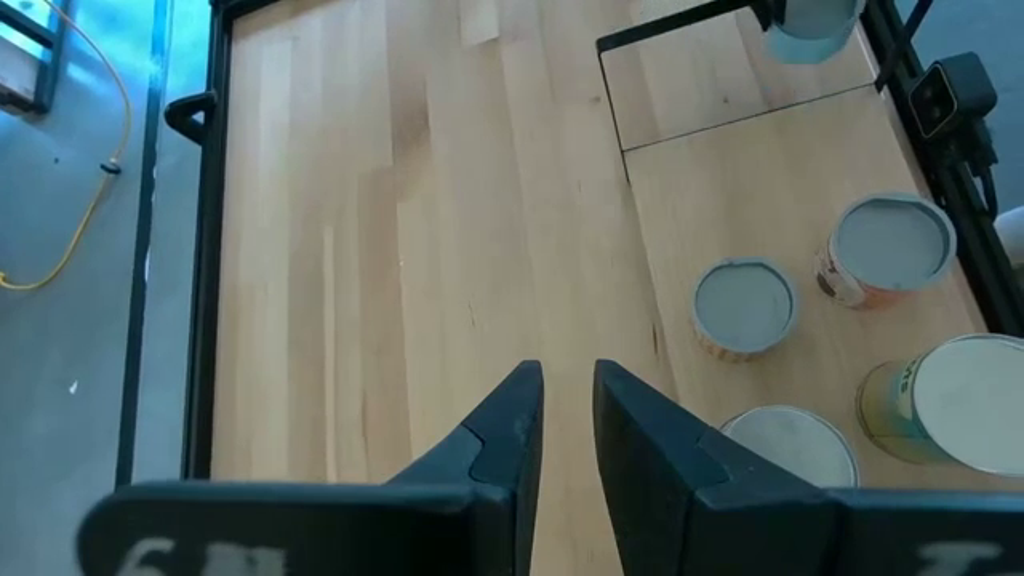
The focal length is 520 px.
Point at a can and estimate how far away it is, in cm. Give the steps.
Location: (887, 255)
Edges: (858, 201), (906, 295)
Size in the image = sqrt((906 - 858)**2 + (295 - 201)**2) = 106 px
Real size ~ 6.3 cm
Depth = focal length * real size / size in the image = 520 * 6.3 / 106 = 30.9 cm
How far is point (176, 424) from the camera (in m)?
1.678
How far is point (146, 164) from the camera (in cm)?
207.5
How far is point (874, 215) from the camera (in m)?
0.313
